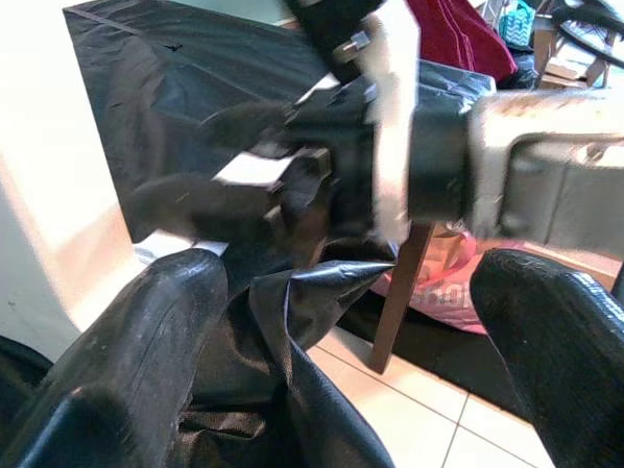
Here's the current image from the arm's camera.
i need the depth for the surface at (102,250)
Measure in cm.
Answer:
18.1
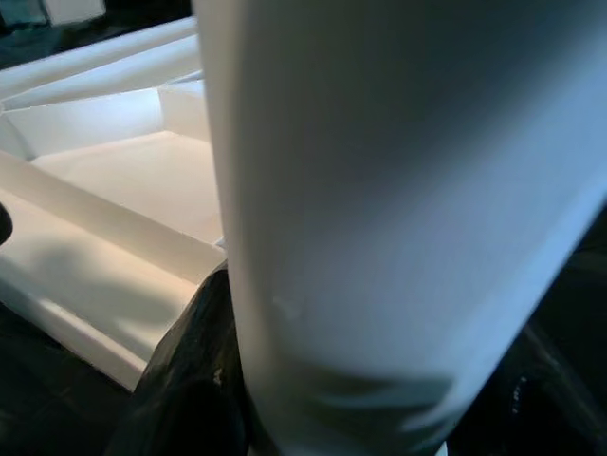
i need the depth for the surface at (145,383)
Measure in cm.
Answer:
5.9
